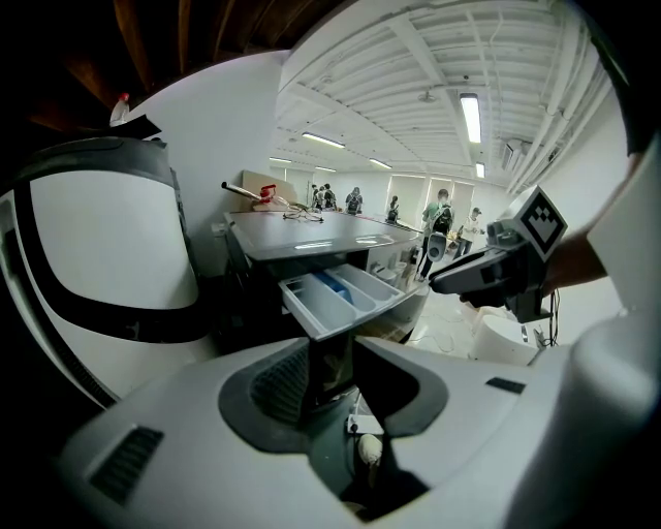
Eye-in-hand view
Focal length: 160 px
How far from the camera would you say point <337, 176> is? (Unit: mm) 5957 millimeters
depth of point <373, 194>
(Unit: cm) 578.0 centimeters
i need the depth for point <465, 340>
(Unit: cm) 149.7 centimeters
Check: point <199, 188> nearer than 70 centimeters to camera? No
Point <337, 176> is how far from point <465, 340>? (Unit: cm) 660.3 centimeters
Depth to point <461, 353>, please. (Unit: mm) 1317 millimeters
